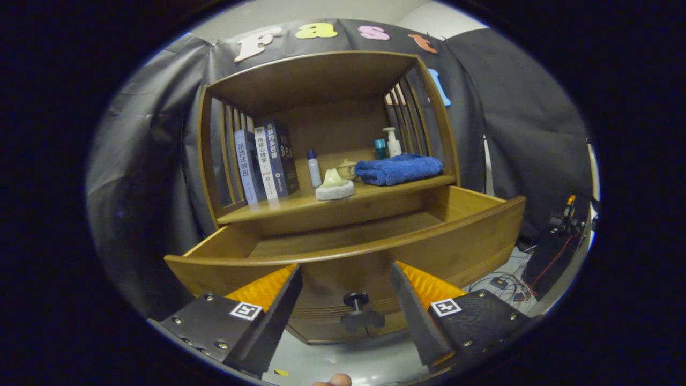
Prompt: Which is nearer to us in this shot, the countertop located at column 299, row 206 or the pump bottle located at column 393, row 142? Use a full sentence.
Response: In the comparison between the countertop located at column 299, row 206 and the pump bottle located at column 393, row 142, the closer to the camera is the countertop.

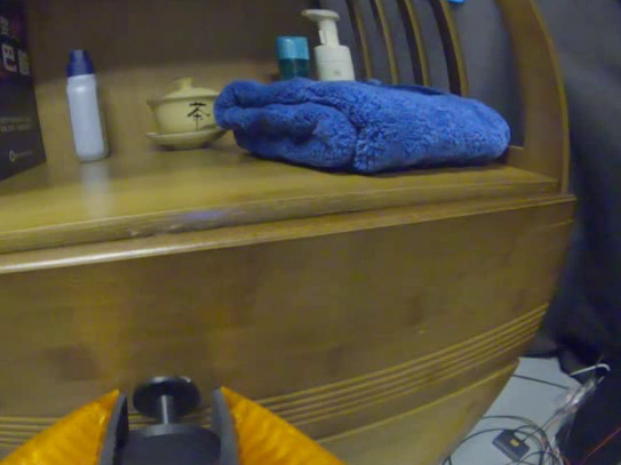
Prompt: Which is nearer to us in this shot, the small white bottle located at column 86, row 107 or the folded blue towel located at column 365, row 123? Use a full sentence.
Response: In the comparison between the small white bottle located at column 86, row 107 and the folded blue towel located at column 365, row 123, the closer to the camera is the folded blue towel.

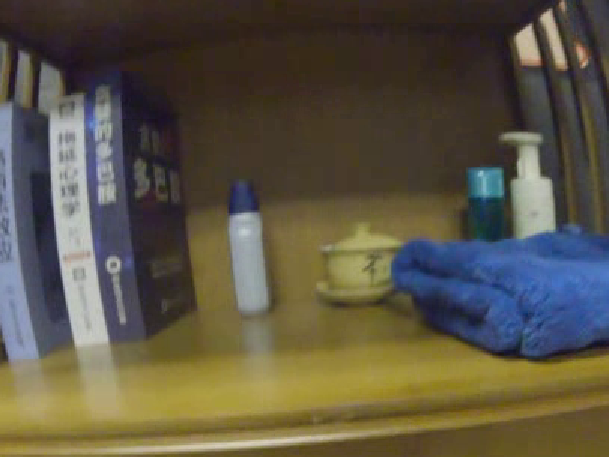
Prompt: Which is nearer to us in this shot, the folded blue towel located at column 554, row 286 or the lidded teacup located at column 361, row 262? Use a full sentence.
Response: In the comparison between the folded blue towel located at column 554, row 286 and the lidded teacup located at column 361, row 262, the closer to the camera is the folded blue towel.

